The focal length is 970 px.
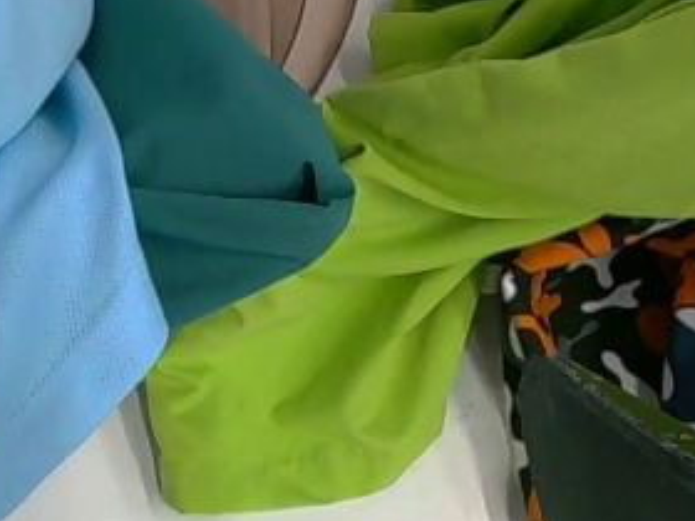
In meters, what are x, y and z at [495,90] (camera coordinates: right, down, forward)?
(0.043, -0.051, 0.294)

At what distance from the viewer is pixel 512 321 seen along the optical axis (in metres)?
0.418

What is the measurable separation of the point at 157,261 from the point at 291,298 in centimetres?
11.5

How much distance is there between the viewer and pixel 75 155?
263 millimetres

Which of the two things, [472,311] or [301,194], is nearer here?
[301,194]

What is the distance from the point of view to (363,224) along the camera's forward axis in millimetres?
360

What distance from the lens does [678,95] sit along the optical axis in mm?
265

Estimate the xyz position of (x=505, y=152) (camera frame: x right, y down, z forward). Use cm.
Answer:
(4.7, -3.3, 30.2)

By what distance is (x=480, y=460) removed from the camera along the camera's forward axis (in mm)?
424

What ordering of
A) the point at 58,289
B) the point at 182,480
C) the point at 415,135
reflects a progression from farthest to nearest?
the point at 182,480, the point at 415,135, the point at 58,289

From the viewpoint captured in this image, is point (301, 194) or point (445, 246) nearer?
point (301, 194)

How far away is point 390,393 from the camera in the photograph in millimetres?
401

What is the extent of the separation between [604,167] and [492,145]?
3.4 cm

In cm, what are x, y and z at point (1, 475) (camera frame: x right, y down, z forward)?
(-9.6, 5.9, 25.9)

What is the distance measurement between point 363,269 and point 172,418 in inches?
3.75

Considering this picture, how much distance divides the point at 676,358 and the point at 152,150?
0.237 m

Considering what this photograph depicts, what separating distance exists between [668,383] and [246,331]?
17.0 centimetres

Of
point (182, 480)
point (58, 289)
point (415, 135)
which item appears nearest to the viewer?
point (58, 289)

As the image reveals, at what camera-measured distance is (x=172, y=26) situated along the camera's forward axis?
30.0 centimetres

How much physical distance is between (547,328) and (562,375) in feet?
0.938

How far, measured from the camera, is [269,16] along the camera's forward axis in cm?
43.8

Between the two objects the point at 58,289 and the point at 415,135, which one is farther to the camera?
the point at 415,135

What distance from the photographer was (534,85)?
0.285 metres
